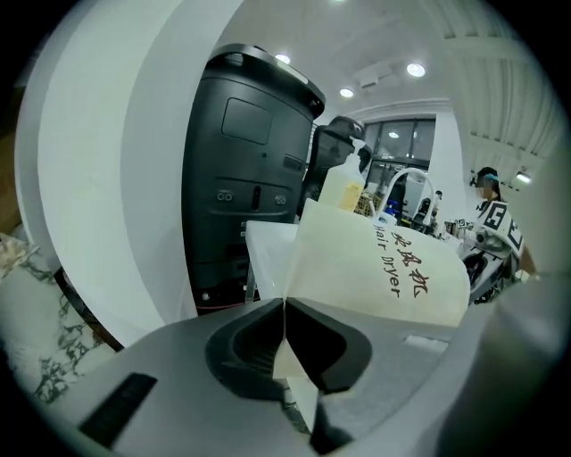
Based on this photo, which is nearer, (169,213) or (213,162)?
(169,213)

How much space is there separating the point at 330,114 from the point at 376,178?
330.9cm

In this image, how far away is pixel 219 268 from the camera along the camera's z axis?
502 mm

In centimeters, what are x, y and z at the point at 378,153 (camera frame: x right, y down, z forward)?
(369.6, -305.0, 425.5)

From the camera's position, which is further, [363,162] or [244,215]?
[363,162]

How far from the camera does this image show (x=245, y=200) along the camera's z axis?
1.503 ft

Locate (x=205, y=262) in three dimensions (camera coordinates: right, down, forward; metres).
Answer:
(-0.302, 0.124, 0.467)

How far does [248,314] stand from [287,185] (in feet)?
1.73

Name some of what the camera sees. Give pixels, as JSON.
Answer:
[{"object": "cloth", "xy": [393, 268]}]

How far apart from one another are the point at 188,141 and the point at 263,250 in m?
0.38

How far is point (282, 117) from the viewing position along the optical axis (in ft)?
1.30

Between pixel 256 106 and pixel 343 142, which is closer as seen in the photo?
pixel 256 106

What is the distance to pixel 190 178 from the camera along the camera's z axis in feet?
1.11

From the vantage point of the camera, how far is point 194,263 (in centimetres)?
44.4

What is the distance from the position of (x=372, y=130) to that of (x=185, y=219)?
22.961 ft

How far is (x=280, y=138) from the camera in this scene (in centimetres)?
43.1

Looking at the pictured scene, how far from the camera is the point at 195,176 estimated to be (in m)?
0.34

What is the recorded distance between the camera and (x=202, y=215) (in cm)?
39.6
